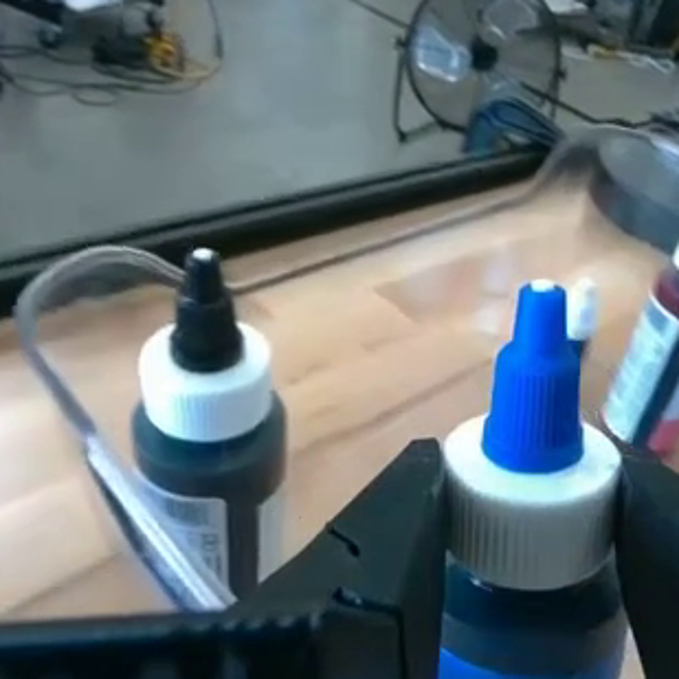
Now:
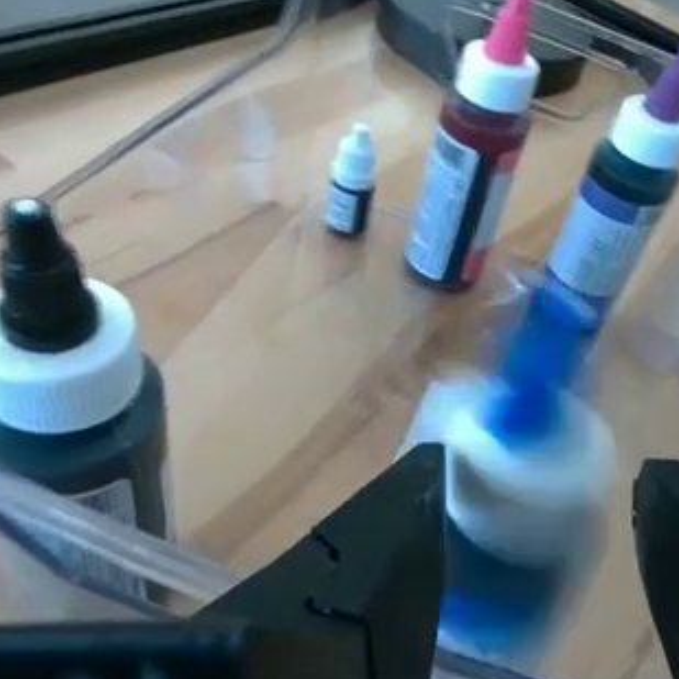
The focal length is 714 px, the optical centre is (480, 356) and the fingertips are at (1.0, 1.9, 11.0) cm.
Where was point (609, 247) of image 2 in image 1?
out of view
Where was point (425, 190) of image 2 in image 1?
[629, 349]
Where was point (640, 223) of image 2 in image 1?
out of view
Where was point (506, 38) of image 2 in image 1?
out of view
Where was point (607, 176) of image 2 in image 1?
out of view
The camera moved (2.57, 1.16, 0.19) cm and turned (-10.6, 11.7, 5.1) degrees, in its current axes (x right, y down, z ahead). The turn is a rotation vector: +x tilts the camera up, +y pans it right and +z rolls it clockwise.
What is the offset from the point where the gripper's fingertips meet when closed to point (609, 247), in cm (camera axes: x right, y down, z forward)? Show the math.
Same point in image 1: out of view, so can't triangulate
Estimated depth ≈ 27.2 cm
Right of the camera = (x − centre x) × depth / focal length = (609 − 480) × 27.2 / 714 = 4.9 cm
Down from the camera = (y − centre y) × depth / focal length = (247 − 356) × 27.2 / 714 = -4.2 cm
From the fingertips = (right, down, depth) − fingertips = (4.9, -4.2, 27.2) − (1.0, 1.9, 11.0) = (3.9, -6.1, 16.2) cm
Would the fingertips close on that exact spot? no
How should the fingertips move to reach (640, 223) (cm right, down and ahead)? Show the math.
Same point in image 1: out of view, so can't triangulate
Estimated depth ≈ 26.5 cm
Right of the camera = (x − centre x) × depth / focal length = (640 − 480) × 26.5 / 714 = 5.9 cm
Down from the camera = (y − centre y) × depth / focal length = (223 − 356) × 26.5 / 714 = -4.9 cm
From the fingertips = (right, down, depth) − fingertips = (5.9, -4.9, 26.5) − (1.0, 1.9, 11.0) = (4.9, -6.8, 15.5) cm
Would the fingertips close on that exact spot? no
